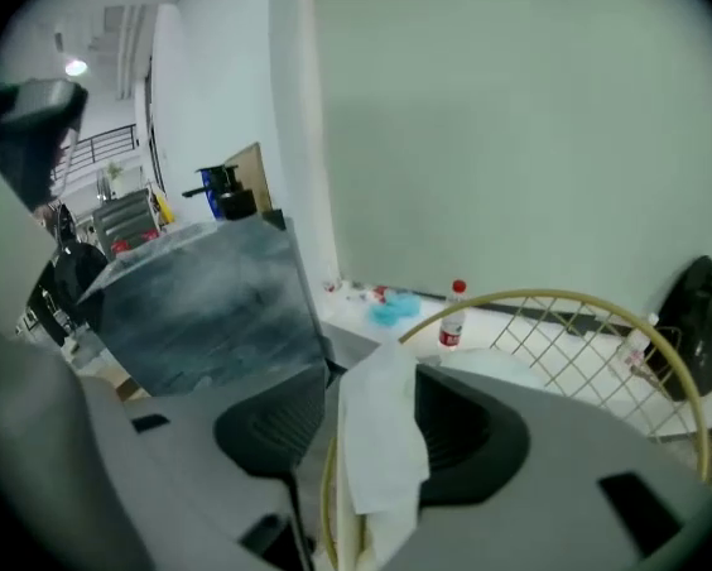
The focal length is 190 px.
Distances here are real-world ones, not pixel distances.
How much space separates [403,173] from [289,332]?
0.589 meters

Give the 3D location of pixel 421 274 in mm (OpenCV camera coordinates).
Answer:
(208, -33, 584)

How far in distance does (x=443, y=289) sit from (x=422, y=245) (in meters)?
0.163

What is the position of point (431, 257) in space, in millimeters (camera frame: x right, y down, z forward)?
(226, -84, 538)

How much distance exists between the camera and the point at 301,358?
2.180 feet

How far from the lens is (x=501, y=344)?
461 millimetres

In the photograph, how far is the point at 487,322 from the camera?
539 millimetres

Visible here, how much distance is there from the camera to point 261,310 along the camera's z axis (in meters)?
0.497

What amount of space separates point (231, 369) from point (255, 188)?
1.759 ft

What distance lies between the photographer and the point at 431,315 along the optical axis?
2.116 feet

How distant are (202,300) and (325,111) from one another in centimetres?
61.4

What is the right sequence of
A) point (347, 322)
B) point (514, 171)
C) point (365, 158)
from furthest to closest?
point (347, 322) → point (365, 158) → point (514, 171)

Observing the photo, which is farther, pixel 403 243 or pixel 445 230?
pixel 403 243

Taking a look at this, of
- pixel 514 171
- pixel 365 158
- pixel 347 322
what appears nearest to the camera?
pixel 514 171

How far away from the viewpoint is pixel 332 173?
21.61 inches

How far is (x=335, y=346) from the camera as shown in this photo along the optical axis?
753 millimetres

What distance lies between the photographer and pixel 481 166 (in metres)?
0.350

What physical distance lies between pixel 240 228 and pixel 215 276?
0.414 ft

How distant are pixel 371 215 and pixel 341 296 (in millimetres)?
360

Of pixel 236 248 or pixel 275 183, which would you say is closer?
pixel 236 248

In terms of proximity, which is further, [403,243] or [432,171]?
[403,243]

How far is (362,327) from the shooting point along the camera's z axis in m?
0.654

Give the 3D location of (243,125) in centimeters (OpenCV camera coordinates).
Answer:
(-39.4, -53.1, 46.4)
